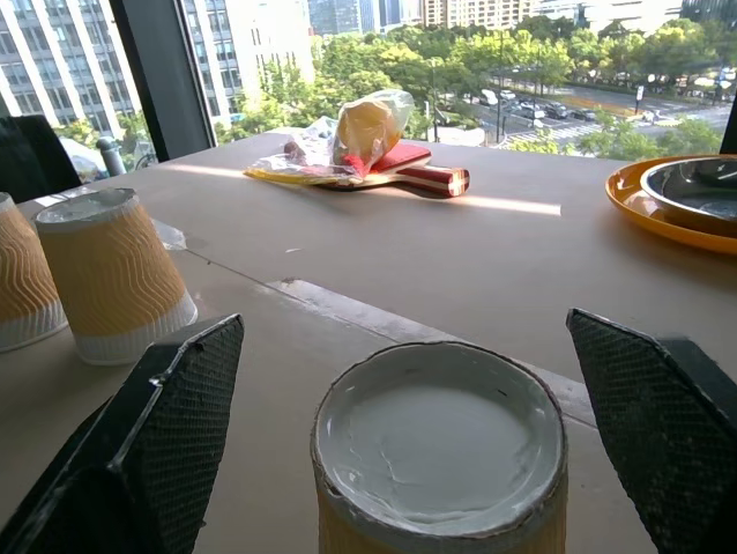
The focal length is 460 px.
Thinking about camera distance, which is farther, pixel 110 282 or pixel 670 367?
pixel 110 282

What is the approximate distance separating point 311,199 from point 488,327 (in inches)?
11.32

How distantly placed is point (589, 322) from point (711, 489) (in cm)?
3.8

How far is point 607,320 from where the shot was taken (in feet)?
0.295

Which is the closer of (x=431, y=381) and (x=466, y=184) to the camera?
(x=431, y=381)

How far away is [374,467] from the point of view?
0.090 meters

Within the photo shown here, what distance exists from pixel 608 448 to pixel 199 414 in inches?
2.95

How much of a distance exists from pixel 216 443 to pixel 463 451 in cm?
4.7

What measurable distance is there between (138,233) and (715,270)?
35.0 cm

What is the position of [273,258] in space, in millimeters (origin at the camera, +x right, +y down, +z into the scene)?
(-77, -15, 374)

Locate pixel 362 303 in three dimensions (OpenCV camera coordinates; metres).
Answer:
(-0.004, 0.017, 0.298)

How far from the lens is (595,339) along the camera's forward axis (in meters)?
0.093

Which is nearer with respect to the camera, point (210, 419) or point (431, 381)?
point (210, 419)

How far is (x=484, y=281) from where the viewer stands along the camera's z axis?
0.304 meters

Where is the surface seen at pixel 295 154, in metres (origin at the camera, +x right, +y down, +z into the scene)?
(-0.092, -0.154, 0.583)

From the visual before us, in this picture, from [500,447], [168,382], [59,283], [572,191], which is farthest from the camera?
[572,191]

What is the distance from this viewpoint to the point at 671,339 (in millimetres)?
76

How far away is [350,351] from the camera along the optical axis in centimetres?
25.6

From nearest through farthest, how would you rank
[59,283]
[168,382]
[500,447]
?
[168,382], [500,447], [59,283]

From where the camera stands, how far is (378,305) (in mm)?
293

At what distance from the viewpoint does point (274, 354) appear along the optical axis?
26.1 centimetres

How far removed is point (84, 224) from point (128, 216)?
2.2 centimetres

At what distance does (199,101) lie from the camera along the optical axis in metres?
1.506
